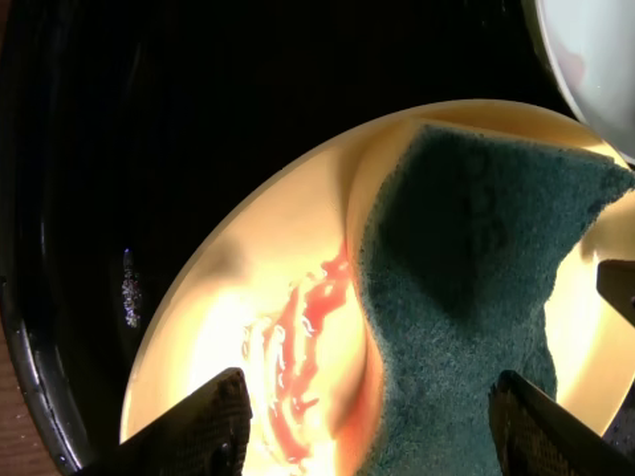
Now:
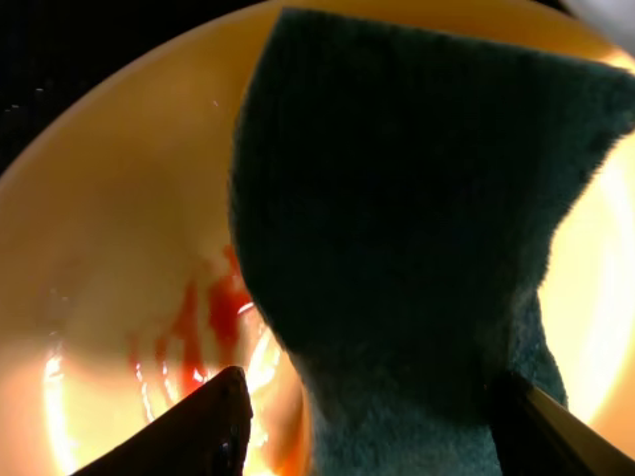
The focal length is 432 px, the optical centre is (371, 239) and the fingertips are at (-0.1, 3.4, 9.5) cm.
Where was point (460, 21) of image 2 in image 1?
[511, 125]
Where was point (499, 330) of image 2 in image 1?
[522, 330]
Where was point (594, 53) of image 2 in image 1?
[589, 144]
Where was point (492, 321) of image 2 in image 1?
[520, 322]
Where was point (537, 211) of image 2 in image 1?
[554, 250]
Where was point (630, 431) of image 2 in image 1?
[591, 408]
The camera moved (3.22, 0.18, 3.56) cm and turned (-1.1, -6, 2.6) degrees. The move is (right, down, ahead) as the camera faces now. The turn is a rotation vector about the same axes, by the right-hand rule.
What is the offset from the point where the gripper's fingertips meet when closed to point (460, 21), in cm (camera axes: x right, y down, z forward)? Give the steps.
In image 1: (511, 125)
Lens distortion: small
Corrected for the turn = (511, 125) rotated by (1.1, 6, -2.6) degrees = (558, 104)
Parallax in x = 558 − 460 = 98 px
Pixels from centre = 558 − 371 = 187 px
Depth = (focal length × move right − pixels from centre × move ahead) / parallax = (432 × 3.22 − 187 × 3.56) / 98 = (1391.04 − 665.72) / 98 = 725.32 / 98 = 7.4 cm
Right of the camera = (x − centre x) × depth / focal length = (460 − 371) × 7.4 / 432 = 1.5 cm
Down from the camera = (y − centre y) × depth / focal length = (21 − 239) × 7.4 / 432 = -3.7 cm
Offset = (right, down, depth) − fingertips = (1.5, -3.7, 7.4) − (-0.1, 3.4, 9.5) = (1.6, -7.1, -2.1) cm
Would the fingertips close on that exact spot? no
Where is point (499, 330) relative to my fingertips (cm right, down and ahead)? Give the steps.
In image 1: (522, 330)
Lens distortion: small
Corrected for the turn = (522, 330) rotated by (1.1, 6, -2.6) degrees = (578, 317)
Parallax in x = 578 − 499 = 79 px
Pixels from centre = 578 − 371 = 207 px
Depth = (focal length × move right − pixels from centre × move ahead) / parallax = (432 × 3.22 − 207 × 3.56) / 79 = (1391.04 − 736.92) / 79 = 654.12 / 79 = 8.3 cm
Right of the camera = (x − centre x) × depth / focal length = (499 − 371) × 8.3 / 432 = 2.5 cm
Down from the camera = (y − centre y) × depth / focal length = (330 − 239) × 8.3 / 432 = 1.7 cm
Offset = (right, down, depth) − fingertips = (2.5, 1.7, 8.3) − (-0.1, 3.4, 9.5) = (2.6, -1.7, -1.2) cm
Would the fingertips close on that exact spot? no
